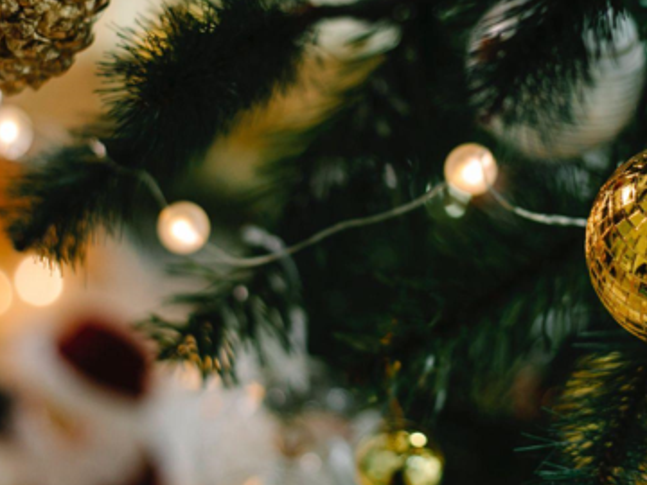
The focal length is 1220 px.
What distance separates the white ornament near (588, 96) from the camera? Answer in a sentence.
The depth at the white ornament near (588, 96) is 51.7 cm.

Say the depth of the pine branch near (171, 105). Answer in a sentence.
The camera is separated from the pine branch near (171, 105) by 37.7 cm.

Between point (606, 417) and point (36, 363), which is at greater depth? Answer in a sentence.
Looking at point (606, 417) and point (36, 363), the one further back is point (36, 363).

